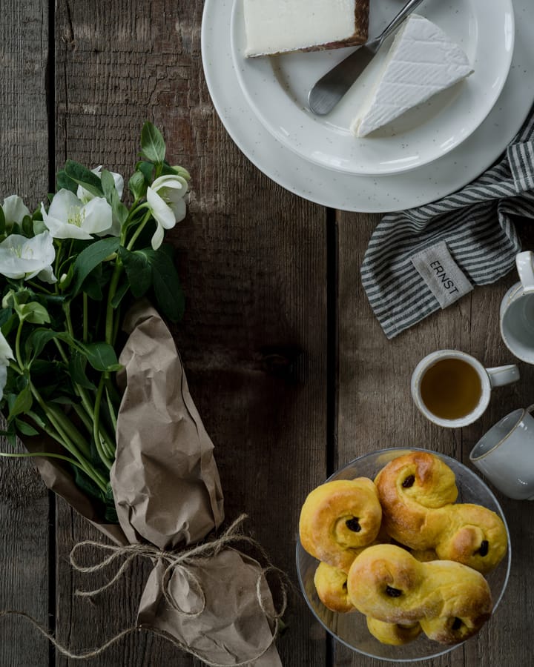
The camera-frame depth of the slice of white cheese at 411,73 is 763 millimeters.
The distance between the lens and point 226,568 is 788 millimeters.
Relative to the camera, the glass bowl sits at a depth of 808 millimeters.
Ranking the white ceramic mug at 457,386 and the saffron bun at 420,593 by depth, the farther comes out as the white ceramic mug.
